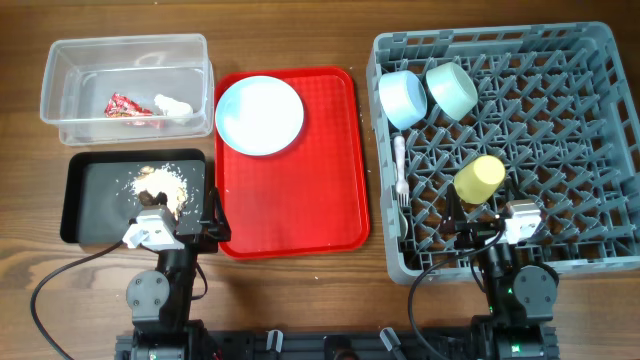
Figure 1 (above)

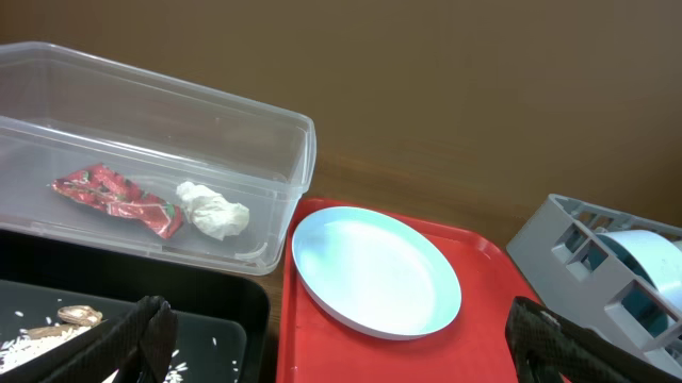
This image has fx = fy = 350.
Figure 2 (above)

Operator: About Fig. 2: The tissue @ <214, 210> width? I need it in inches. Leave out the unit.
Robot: 2.5
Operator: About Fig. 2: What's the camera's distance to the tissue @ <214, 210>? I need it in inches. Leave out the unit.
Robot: 11.7
